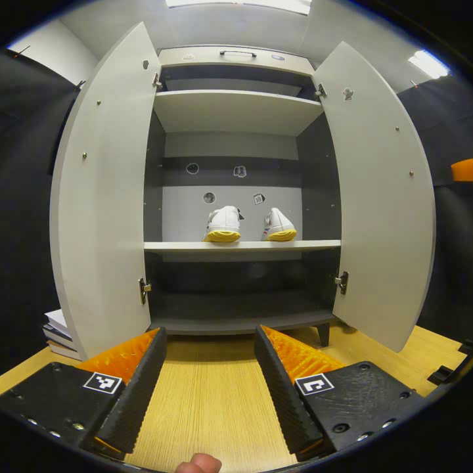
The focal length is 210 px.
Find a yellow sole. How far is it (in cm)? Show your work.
Position in the image: (218, 235)
Edge pixels: (205, 236), (240, 236)
Apparent size = 240 − 205 = 35 px
Actual size ≈ 7.4 cm
Distance from the camera = focal length × actual size / apparent size = 210 × 7.4 / 35 = 44.4 cm
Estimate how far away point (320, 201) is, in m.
0.586
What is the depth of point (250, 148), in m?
0.732
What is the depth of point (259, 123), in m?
0.641
